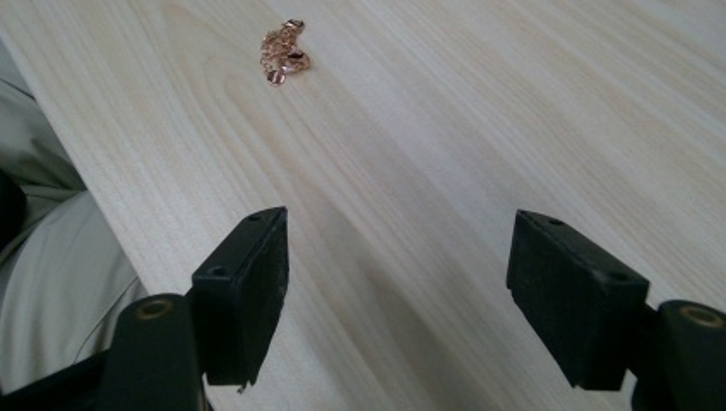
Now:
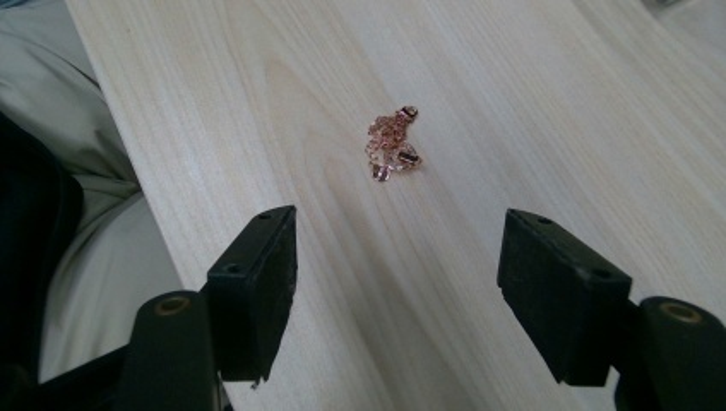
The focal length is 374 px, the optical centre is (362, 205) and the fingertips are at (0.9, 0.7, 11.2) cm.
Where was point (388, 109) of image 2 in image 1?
[276, 24]
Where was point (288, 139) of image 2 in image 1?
[189, 65]
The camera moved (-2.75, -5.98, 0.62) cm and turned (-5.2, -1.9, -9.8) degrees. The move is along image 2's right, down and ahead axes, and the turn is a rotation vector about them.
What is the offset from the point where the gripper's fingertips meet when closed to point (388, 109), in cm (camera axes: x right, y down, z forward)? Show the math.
Same point in image 1: (276, 24)
Lens distortion: small
Without the rotation = (276, 24) rotated by (5.2, 1.9, 9.8) degrees = (321, -30)
Disparity in y = -30 − 109 = -139 px
Pixels from centre = -30 − 205 = -235 px
Depth = (focal length × move down − pixels from centre × move ahead) / disparity = (374 × (-5.98) − (-235) × 0.62) / (-139) = (-2236.52 − (-145.7)) / (-139) = -2090.82 / (-139) = 15.0 cm
Right of the camera = (x − centre x) × depth / focal length = (388 − 362) × 15.0 / 374 = 1.0 cm
Down from the camera = (y − centre y) × depth / focal length = (109 − 205) × 15.0 / 374 = -3.9 cm
Offset = (right, down, depth) − fingertips = (1.0, -3.9, 15.0) − (0.9, 0.7, 11.2) = (0.1, -4.6, 3.8) cm
Between the fingers? no
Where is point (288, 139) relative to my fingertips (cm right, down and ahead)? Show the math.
Same point in image 1: (189, 65)
Lens distortion: small
Without the rotation = (189, 65) rotated by (5.2, 1.9, 9.8) degrees = (227, 0)
Disparity in y = 0 − 139 = -139 px
Pixels from centre = 0 − 205 = -205 px
Depth = (focal length × move down − pixels from centre × move ahead) / disparity = (374 × (-5.98) − (-205) × 0.62) / (-139) = (-2236.52 − (-127.1)) / (-139) = -2109.42 / (-139) = 15.2 cm
Right of the camera = (x − centre x) × depth / focal length = (288 − 362) × 15.2 / 374 = -3.0 cm
Down from the camera = (y − centre y) × depth / focal length = (139 − 205) × 15.2 / 374 = -2.7 cm
Offset = (right, down, depth) − fingertips = (-3.0, -2.7, 15.2) − (0.9, 0.7, 11.2) = (-3.9, -3.4, 4.0) cm
Between the fingers? no
